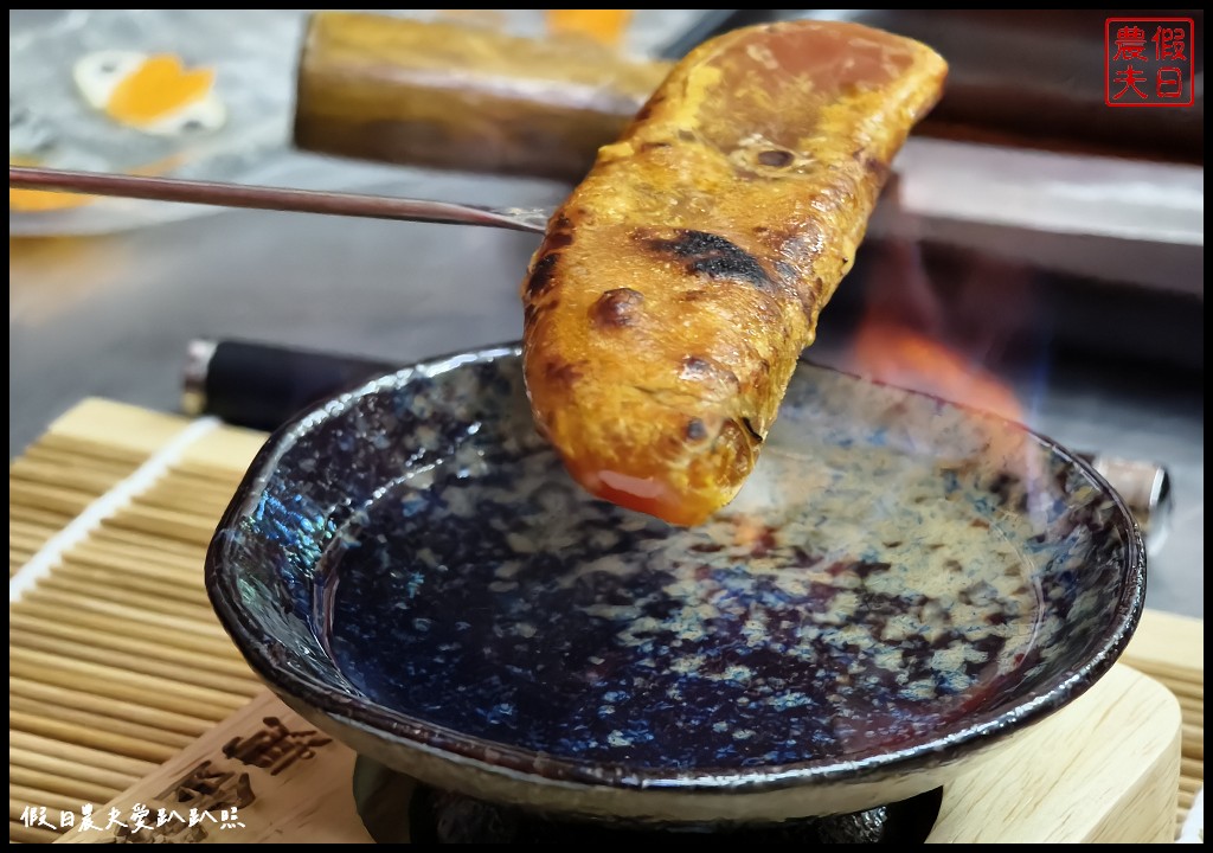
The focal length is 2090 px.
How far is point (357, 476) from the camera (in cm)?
34.5
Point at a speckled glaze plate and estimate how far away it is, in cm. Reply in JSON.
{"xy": [672, 623], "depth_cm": 31.5}
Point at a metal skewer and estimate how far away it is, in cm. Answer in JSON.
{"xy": [274, 199], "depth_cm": 29.4}
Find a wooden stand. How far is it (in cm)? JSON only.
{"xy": [988, 801], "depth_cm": 31.6}
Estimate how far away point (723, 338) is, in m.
0.285
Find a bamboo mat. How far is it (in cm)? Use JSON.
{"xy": [161, 629], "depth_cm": 37.4}
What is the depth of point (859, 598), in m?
0.319
